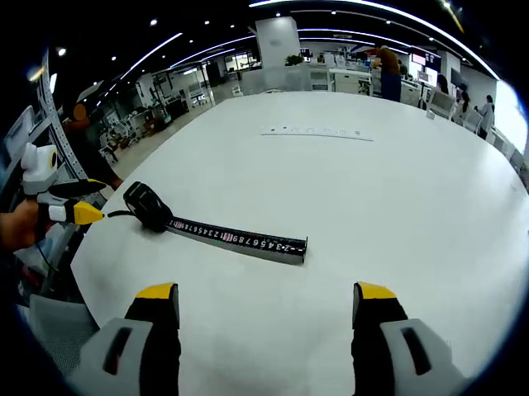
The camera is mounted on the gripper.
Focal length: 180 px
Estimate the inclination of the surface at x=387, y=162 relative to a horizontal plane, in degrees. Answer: 0 degrees.
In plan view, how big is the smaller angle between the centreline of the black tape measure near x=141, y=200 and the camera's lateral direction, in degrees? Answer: 12 degrees.
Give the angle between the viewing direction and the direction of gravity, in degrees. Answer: 46 degrees.
